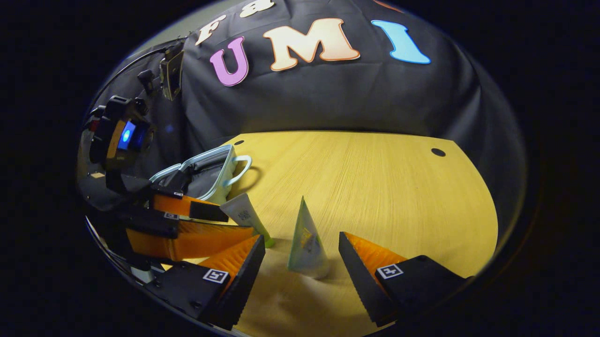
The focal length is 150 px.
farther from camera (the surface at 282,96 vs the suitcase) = the surface at 282,96
